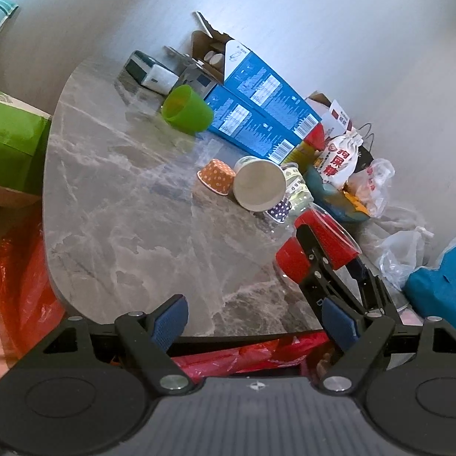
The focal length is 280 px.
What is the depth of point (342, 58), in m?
0.896
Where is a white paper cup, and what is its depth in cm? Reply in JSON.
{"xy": [259, 182], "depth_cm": 35.9}
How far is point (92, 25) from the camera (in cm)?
46.2
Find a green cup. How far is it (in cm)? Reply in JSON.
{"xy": [185, 112], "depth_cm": 44.1}
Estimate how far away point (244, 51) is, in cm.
49.5
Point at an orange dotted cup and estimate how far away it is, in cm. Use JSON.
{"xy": [216, 175], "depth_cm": 33.7}
